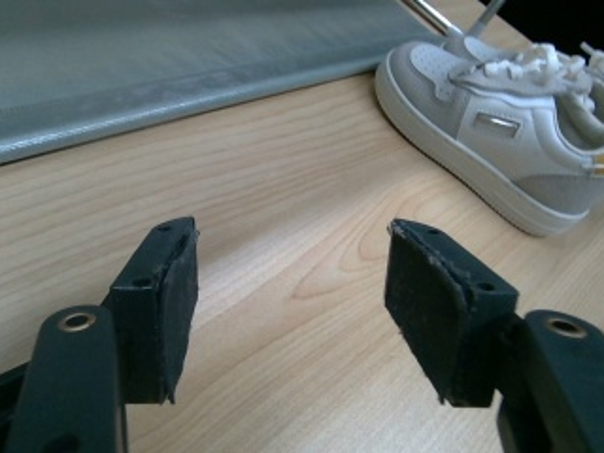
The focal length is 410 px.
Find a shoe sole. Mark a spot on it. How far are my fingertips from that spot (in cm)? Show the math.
Where the fingertips would meet: pixel (288, 254), depth ≈ 11.4 cm
Shoe sole: pixel (540, 221), depth ≈ 24.9 cm
Ahead = object depth − fingertip depth = 24.9 − 11.4 = 13.5 cm
Right of the fingertips ≈ 16.7 cm
Down from the fingertips ≈ -1.1 cm
Straight-line distance = √(ahead² + right² + down²) = √(13.5² + 16.7² + (-1.1)²) = 21.5 cm
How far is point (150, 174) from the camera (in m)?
0.192
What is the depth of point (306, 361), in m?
0.165
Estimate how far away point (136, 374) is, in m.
0.072
